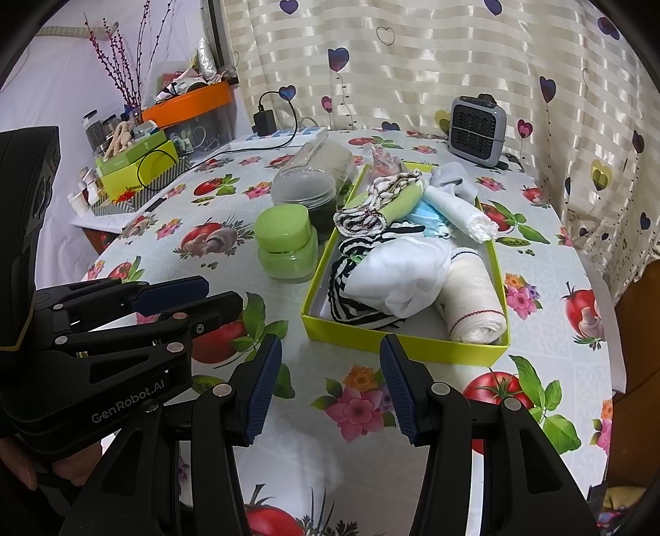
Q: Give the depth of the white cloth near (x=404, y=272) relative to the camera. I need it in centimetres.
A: 15.4 cm.
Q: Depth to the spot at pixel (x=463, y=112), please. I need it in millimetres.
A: 365 mm.
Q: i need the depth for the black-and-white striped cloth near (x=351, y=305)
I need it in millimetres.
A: 192 mm.
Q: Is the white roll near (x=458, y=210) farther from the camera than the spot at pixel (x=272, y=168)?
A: Nope.
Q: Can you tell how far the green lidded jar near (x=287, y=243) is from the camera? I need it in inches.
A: 8.1 in.
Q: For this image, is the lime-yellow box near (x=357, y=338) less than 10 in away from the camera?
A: Yep.
